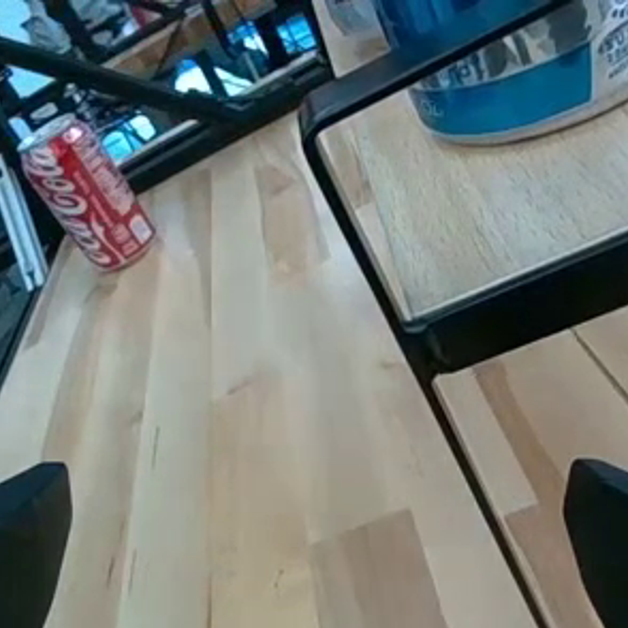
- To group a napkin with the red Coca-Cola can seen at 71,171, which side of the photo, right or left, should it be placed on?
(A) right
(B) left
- B
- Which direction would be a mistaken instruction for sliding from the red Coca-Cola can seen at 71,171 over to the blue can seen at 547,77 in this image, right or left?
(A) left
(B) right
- A
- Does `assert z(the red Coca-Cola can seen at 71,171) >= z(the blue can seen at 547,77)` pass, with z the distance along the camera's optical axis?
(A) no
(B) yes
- B
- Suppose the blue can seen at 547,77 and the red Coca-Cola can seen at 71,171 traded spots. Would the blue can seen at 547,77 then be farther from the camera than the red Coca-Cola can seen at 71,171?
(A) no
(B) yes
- B
